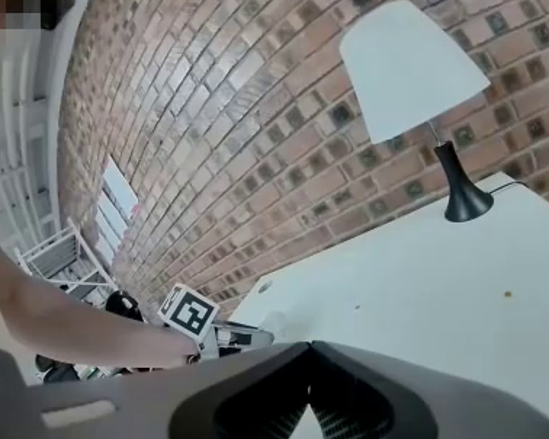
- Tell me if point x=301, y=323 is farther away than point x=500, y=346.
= Yes.
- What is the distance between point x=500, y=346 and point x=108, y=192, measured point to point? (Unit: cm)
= 162.2
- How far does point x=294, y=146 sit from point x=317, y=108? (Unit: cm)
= 11.3
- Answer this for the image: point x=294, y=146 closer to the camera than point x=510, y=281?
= No.
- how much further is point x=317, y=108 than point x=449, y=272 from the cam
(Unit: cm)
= 25.2
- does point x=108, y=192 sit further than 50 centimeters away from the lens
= Yes.
